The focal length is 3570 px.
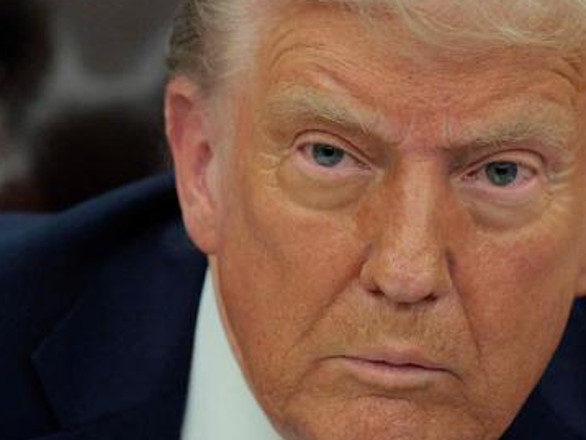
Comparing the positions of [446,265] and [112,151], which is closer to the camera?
[446,265]

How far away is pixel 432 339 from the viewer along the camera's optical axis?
103 inches

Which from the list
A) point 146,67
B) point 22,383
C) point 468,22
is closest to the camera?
point 468,22

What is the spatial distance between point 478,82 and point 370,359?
0.22 m

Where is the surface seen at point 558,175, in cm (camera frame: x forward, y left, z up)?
(272, -20, 3)

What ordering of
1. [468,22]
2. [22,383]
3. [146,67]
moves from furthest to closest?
[146,67] → [22,383] → [468,22]

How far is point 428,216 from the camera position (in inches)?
102

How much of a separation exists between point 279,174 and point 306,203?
0.04m

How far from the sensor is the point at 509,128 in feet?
8.56

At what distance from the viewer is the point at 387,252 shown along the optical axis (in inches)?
102

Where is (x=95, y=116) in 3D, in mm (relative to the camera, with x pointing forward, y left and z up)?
(3711, 205, 107)

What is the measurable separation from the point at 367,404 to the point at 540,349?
20cm

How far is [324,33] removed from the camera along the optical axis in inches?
102

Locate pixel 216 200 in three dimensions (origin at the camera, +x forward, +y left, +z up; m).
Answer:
(2.85, 0.06, 0.02)

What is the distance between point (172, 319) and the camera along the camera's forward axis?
3.15 metres

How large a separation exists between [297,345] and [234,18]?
26 cm

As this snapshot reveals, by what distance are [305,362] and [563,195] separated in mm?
240

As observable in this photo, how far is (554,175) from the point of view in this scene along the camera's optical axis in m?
2.72

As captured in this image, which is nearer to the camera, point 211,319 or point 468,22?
point 468,22

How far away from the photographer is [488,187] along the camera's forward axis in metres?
2.67

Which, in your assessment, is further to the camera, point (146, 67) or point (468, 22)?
point (146, 67)

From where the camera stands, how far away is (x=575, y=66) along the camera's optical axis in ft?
8.70
